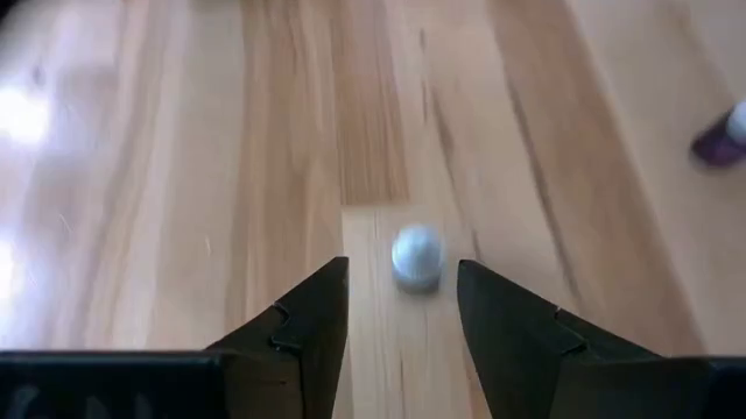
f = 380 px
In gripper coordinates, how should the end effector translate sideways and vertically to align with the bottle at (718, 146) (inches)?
Move 5.1 in right and 1.1 in up.
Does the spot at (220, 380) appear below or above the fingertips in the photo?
The spot at (220, 380) appears below the fingertips in the photo.
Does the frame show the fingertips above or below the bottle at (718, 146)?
The fingertips appear below the bottle at (718, 146) in the frame.
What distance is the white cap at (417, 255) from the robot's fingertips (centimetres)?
I estimate 1.4 cm.
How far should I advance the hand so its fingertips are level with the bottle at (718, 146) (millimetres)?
The bottle at (718, 146) is 56 mm ahead.
